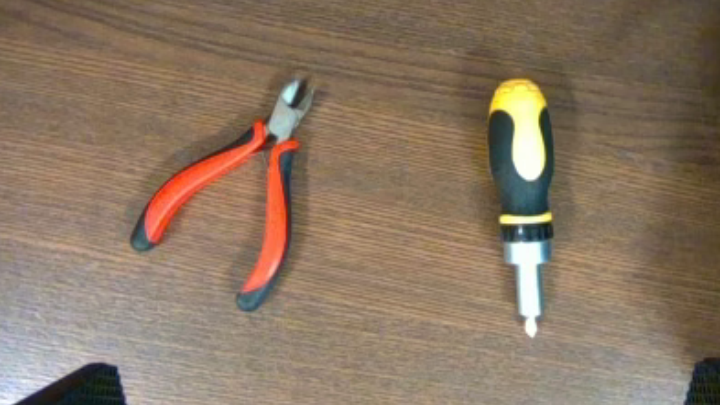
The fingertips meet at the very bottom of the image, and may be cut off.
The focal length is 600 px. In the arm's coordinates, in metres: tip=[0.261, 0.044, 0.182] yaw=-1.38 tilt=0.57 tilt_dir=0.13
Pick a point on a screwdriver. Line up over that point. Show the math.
Screwdriver: at (521, 120)
Where the gripper would land: (391, 295)
Error right in the image ≈ 0.056 m
Error up in the image ≈ 0.081 m
Image right, in the arm's axes = (cos(yaw), sin(yaw)) = (cos(-1.38), sin(-1.38)) = (0.190, -0.982)
Image up, in the arm's axes = (-sin(yaw), cos(yaw)) = (0.982, 0.190)
Move = error right · image right + error up · image up = 0.056 · (0.190, -0.982) + 0.081 · (0.982, 0.190) = (0.090, -0.040) m
New position = tip + move = (0.261, 0.044) + (0.090, -0.040) = (0.351, 0.004) m
Distance to move = √(0.090² + (-0.040)²) = 0.098 m
Lined up before the move (within 0.02 m)? 0.098 ≥ 0.02, so no
